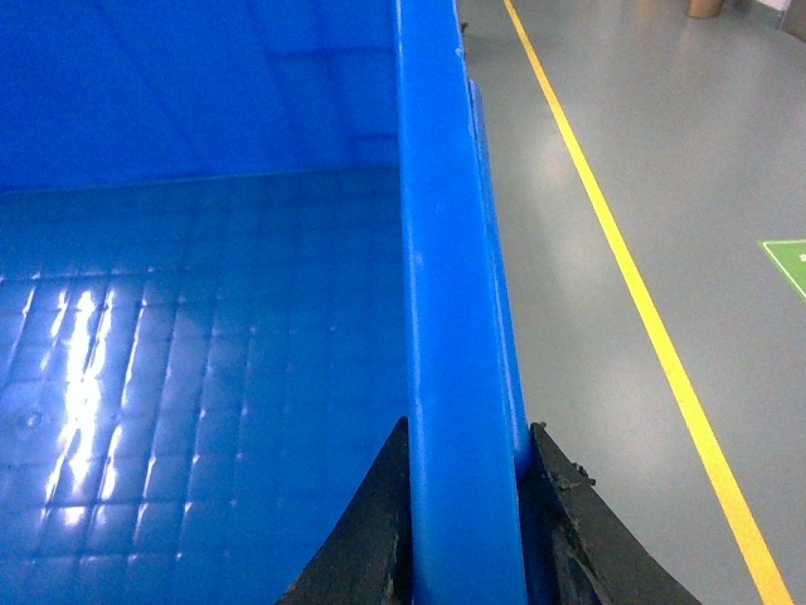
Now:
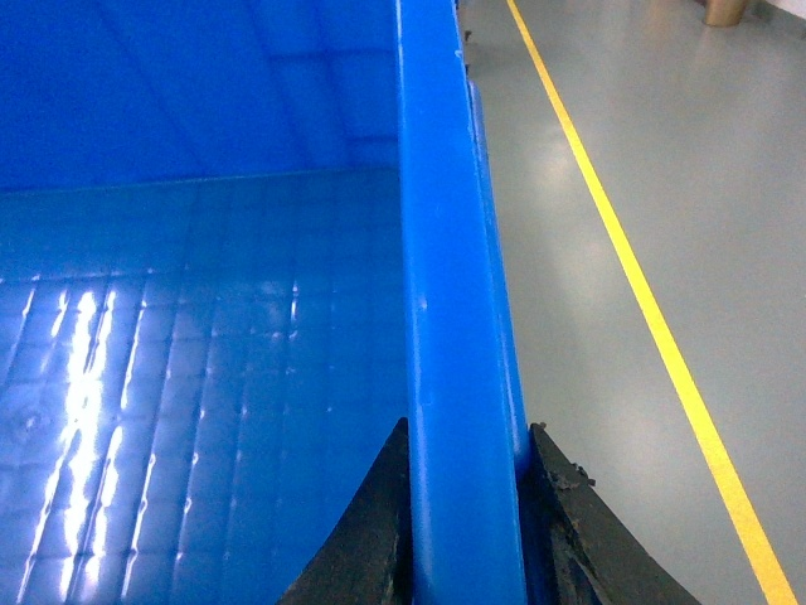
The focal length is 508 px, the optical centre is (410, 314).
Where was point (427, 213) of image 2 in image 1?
moved
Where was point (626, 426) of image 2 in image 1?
[609, 356]
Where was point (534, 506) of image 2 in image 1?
on the gripper
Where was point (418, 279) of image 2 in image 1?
moved
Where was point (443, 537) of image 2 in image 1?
on the gripper
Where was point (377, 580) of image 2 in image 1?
on the gripper
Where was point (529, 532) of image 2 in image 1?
on the gripper
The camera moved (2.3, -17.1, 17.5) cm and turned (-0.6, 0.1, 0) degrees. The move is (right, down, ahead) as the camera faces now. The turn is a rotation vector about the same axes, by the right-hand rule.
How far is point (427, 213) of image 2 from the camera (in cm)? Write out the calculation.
Same point in image 1: it moved, so can't triangulate
Depth by eye ~ 9.1 cm
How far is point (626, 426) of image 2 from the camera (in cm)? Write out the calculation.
Same point in image 1: (609, 356)
Lens distortion: small
With the camera's turn undone = (609, 356) rotated by (0.6, -0.1, 0) degrees = (608, 351)
Shift in y = 351 - 426 = -75 px
Pixels from centre = 351 - 314 = 37 px
Depth = (focal length * move down - pixels from centre * move ahead) / shift = (508 * (-17.1) - 37 * 17.5) / (-75) = (-8686.8 - 647.5) / (-75) = -9334.3 / (-75) = 124.5 cm
